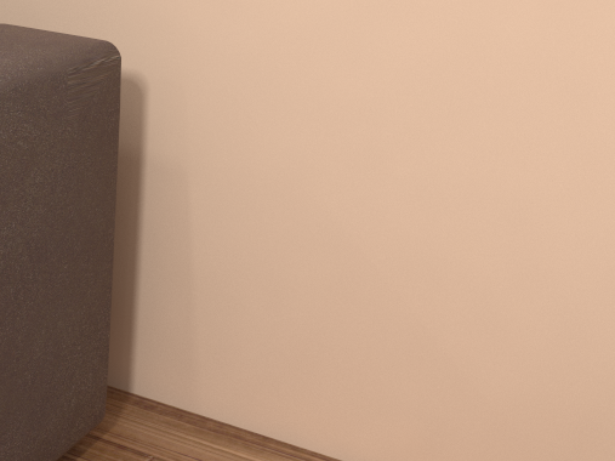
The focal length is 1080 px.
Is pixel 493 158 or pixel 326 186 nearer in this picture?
pixel 493 158

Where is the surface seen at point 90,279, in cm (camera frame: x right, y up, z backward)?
(-36, -8, -176)

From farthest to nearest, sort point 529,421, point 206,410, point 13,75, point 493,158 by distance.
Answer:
point 206,410 > point 529,421 > point 493,158 > point 13,75

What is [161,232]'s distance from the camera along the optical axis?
2.03m

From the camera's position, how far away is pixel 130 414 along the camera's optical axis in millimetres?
2092

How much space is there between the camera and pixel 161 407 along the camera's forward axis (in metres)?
2.13

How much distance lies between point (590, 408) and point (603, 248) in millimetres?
274

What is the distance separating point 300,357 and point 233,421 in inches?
8.3

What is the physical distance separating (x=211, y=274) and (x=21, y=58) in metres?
0.65

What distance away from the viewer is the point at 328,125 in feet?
6.05

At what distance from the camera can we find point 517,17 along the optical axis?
1.68m

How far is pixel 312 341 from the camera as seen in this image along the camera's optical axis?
1980 millimetres

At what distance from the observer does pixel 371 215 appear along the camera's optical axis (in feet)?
6.11

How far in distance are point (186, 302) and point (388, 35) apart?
655 millimetres

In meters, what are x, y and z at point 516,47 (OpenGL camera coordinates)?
(0.32, 0.28, -1.69)

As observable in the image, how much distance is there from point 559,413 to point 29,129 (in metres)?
0.98

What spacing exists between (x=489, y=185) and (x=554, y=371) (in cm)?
33

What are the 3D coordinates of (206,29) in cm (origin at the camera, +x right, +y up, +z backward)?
(-18, 35, -187)

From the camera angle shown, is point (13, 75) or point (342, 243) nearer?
point (13, 75)

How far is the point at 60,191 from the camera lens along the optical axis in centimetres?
161

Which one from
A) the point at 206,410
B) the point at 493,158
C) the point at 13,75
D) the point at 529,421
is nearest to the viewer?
the point at 13,75

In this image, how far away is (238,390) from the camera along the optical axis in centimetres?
207
